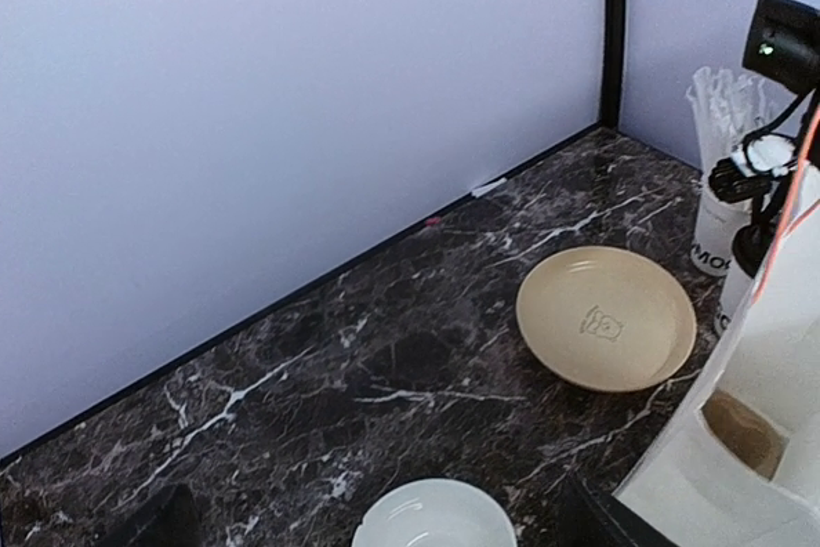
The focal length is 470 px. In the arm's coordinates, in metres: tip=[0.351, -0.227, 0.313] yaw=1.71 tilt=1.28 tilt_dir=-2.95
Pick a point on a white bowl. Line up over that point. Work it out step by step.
White bowl: pixel (435, 535)
Where the gripper would land: below the image
Error right in the image ~ 0.001 m
Error up in the image ~ 0.075 m
Image right, in the arm's axes = (cos(yaw), sin(yaw)) = (cos(1.71), sin(1.71)) = (-0.139, 0.990)
Image up, in the arm's axes = (-sin(yaw), cos(yaw)) = (-0.990, -0.139)
Move = error right * image right + error up * image up = 0.001 * (-0.139, 0.990) + 0.075 * (-0.990, -0.139) = (-0.074, -0.009) m
Target = tip + move = (0.351, -0.227) + (-0.074, -0.009) = (0.277, -0.236) m
Length of the move = sqrt((-0.074)**2 + (-0.009)**2) = 0.075 m
Already lined up (within 0.02 m)? 0.075 >= 0.02, so no
